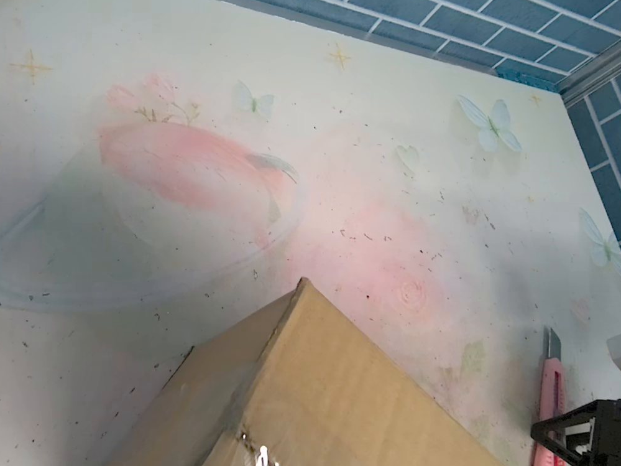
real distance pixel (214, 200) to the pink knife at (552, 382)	41.2cm
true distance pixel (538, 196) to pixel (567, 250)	7.8cm
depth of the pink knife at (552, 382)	49.0cm
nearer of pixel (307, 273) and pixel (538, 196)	pixel (307, 273)
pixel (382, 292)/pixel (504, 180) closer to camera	pixel (382, 292)
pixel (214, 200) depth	36.3cm
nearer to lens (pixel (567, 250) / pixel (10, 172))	pixel (10, 172)
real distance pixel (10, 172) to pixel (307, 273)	25.1cm
